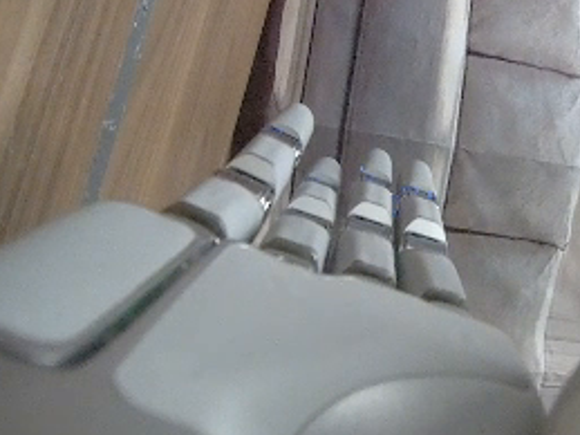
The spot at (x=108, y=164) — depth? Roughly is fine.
0.33 meters from the camera.
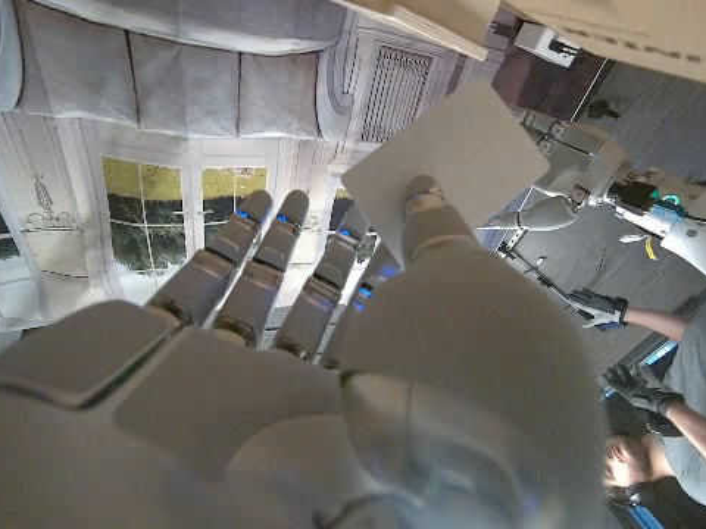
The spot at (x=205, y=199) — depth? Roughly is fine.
0.73 meters from the camera.
